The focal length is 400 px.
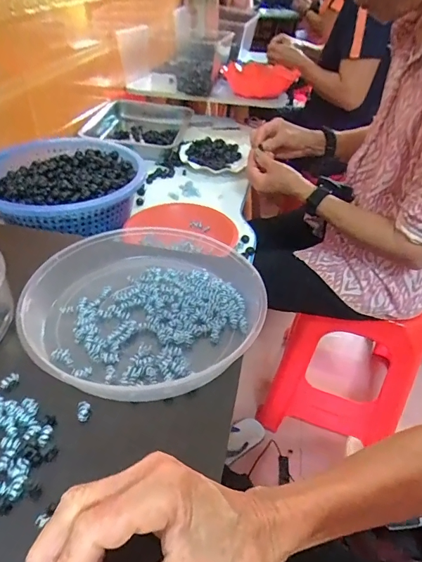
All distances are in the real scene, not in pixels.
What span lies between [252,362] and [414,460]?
46.62 inches

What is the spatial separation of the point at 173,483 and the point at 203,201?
0.692 meters

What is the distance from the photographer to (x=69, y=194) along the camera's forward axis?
638 mm

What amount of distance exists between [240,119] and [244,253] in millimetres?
756

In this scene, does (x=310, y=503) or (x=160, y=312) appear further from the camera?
(x=160, y=312)

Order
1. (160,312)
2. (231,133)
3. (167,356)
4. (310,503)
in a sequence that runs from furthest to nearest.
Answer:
1. (231,133)
2. (160,312)
3. (167,356)
4. (310,503)

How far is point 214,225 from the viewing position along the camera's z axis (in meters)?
0.750

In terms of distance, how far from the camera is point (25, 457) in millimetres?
296

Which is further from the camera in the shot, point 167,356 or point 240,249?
point 240,249

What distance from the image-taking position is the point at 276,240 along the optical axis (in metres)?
1.112

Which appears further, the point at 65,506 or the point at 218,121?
the point at 218,121

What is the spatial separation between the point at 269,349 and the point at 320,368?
0.196 meters

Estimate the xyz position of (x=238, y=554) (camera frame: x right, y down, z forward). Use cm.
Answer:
(1.4, 14.0, 20.5)

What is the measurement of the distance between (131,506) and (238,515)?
5.9 centimetres

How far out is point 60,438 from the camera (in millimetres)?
319

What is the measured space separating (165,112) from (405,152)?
2.687ft

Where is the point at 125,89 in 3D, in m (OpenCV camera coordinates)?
(-0.276, -0.620, 1.301)

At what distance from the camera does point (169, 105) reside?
4.140 feet

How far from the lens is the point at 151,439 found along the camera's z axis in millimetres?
335

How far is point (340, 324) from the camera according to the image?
2.989 ft

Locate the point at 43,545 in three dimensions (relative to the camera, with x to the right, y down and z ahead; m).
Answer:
(-0.083, 0.132, 0.200)

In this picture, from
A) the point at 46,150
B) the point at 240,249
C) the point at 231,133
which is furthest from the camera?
the point at 231,133

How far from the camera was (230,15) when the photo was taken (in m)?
2.033
